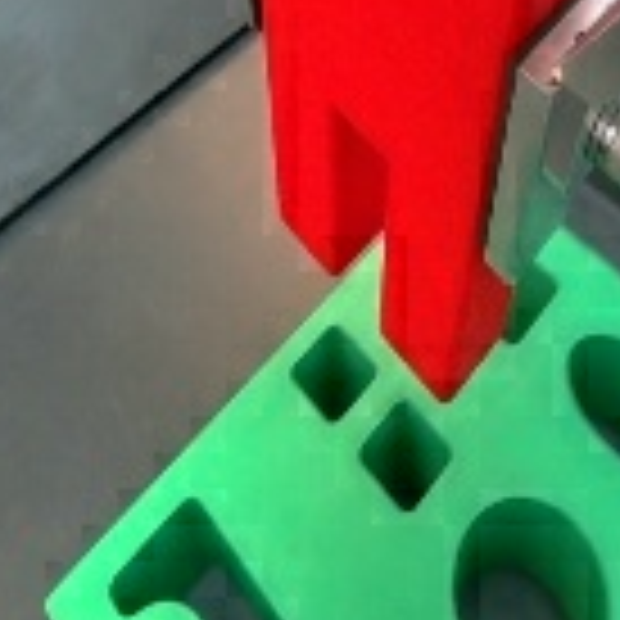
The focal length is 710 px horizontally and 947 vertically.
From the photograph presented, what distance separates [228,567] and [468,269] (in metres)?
0.181

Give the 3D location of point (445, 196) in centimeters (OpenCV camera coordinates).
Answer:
(2.6, -1.6, 13.3)

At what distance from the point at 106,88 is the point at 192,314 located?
13.1 centimetres

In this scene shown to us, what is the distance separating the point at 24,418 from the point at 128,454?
0.182 feet

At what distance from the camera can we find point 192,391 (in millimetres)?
348

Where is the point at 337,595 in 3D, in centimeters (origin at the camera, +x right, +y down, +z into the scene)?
(1.0, 7.3, 24.8)

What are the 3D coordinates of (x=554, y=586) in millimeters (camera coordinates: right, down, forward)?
(98, 82, 282)

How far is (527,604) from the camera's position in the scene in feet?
0.944

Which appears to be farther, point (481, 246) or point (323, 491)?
point (323, 491)

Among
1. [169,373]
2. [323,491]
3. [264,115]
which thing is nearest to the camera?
[323,491]

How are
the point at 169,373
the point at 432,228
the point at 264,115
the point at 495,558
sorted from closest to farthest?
the point at 432,228, the point at 495,558, the point at 169,373, the point at 264,115

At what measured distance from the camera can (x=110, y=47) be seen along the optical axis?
426 millimetres

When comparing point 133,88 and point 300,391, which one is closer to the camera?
point 300,391

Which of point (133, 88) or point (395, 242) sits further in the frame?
point (133, 88)

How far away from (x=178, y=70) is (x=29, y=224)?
113 mm

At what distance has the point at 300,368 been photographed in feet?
0.970

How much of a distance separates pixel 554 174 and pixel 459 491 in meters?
0.161

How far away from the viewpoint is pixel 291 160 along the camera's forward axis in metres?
0.176

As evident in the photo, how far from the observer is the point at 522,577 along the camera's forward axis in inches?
11.49

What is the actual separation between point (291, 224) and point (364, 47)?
0.068 m

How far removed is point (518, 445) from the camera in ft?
0.871

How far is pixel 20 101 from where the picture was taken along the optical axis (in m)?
0.406

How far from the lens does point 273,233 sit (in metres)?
0.387
